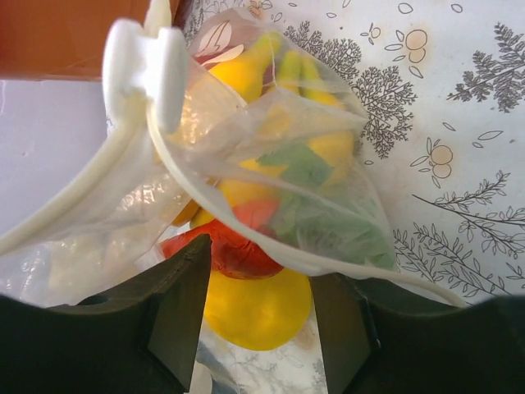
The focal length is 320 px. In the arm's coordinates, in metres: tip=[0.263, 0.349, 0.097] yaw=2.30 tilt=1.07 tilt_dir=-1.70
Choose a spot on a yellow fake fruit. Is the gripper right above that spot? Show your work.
Yellow fake fruit: pixel (257, 313)
Spot straight below the gripper: (361, 219)
Error right in the image ≈ -0.032 m
Error up in the image ≈ -0.056 m
Image right, in the arm's axes = (cos(yaw), sin(yaw)) = (cos(2.30), sin(2.30)) = (-0.666, 0.746)
Image up, in the arm's axes = (-sin(yaw), cos(yaw)) = (-0.746, -0.666)
Move = error right · image right + error up · image up = -0.032 · (-0.666, 0.746) + (-0.056) · (-0.746, -0.666) = (0.063, 0.013) m
New position = tip + move = (0.263, 0.349) + (0.063, 0.013) = (0.326, 0.362) m
Length of the move = √(0.063² + 0.013²) = 0.064 m
Lined up (within 0.02 m)? 0.064 ≥ 0.02, so no
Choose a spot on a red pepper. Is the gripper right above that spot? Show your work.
Red pepper: pixel (238, 256)
Spot straight below the gripper: (361, 219)
Error right in the image ≈ -0.017 m
Error up in the image ≈ -0.012 m
Image right, in the arm's axes = (cos(yaw), sin(yaw)) = (cos(2.30), sin(2.30)) = (-0.666, 0.746)
Image up, in the arm's axes = (-sin(yaw), cos(yaw)) = (-0.746, -0.666)
Move = error right · image right + error up · image up = -0.017 · (-0.666, 0.746) + (-0.012) · (-0.746, -0.666) = (0.020, -0.005) m
New position = tip + move = (0.263, 0.349) + (0.020, -0.005) = (0.283, 0.344) m
Length of the move = √(0.020² + (-0.005)²) = 0.021 m
Lined up (within 0.02 m)? 0.021 ≥ 0.02, so no
